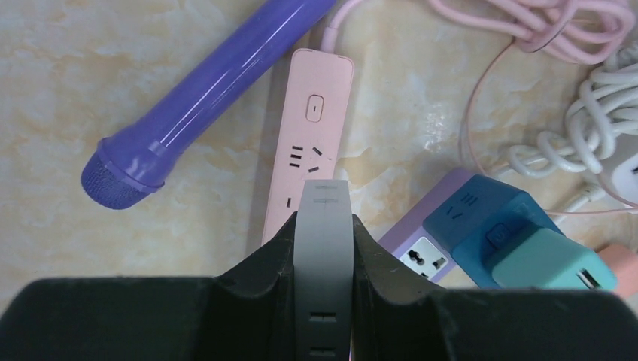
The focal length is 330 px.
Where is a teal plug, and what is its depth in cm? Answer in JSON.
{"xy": [553, 264], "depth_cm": 15.5}
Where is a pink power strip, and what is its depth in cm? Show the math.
Location: (308, 150)
Edge pixels: (276, 145), (337, 155)
Span in pixels = √((337 − 276)² + (155 − 145)²) = 62 px
Actual span ≈ 4.4 cm
Depth = focal length × actual span ÷ span in pixels = 330 × 4.4 ÷ 62 = 23.4 cm
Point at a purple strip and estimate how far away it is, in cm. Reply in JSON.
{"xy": [420, 252], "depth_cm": 26.0}
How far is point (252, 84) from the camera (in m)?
0.228
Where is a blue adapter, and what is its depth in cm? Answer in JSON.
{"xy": [481, 226], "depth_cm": 19.4}
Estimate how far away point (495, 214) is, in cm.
19.2
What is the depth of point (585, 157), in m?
0.234
